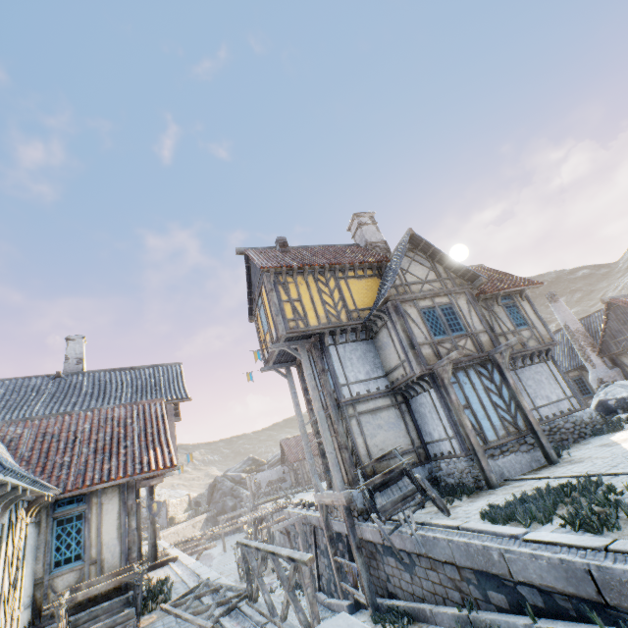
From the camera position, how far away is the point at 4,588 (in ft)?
20.4

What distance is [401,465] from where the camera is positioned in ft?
28.8

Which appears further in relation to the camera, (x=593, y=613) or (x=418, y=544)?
(x=418, y=544)

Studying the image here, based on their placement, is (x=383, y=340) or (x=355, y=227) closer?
(x=383, y=340)

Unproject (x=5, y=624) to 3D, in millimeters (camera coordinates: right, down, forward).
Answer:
(-6173, 6213, 6281)

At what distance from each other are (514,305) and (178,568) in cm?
1866

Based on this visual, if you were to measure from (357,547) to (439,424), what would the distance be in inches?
195

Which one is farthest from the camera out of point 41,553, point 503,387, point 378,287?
point 378,287

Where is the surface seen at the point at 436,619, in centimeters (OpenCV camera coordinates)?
(281, 702, 721)

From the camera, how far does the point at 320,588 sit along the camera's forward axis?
1411 centimetres

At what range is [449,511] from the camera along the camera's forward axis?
26.2 feet

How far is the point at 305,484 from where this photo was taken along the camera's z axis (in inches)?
1462

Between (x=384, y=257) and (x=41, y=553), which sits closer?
(x=41, y=553)

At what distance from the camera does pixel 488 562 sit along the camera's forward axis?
221 inches

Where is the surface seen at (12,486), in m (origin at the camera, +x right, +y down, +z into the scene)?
(-5.69, 3.25, 5.93)

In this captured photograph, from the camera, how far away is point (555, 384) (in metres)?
14.5

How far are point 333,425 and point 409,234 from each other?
8.88 metres

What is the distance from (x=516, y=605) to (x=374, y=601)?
599 cm

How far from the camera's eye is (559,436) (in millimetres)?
12992

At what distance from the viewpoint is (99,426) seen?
11.5 m

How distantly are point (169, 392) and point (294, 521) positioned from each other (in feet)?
30.3

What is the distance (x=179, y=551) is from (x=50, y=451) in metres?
9.29

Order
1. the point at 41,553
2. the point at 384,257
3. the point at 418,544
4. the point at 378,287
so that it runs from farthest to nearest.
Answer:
the point at 384,257
the point at 378,287
the point at 41,553
the point at 418,544
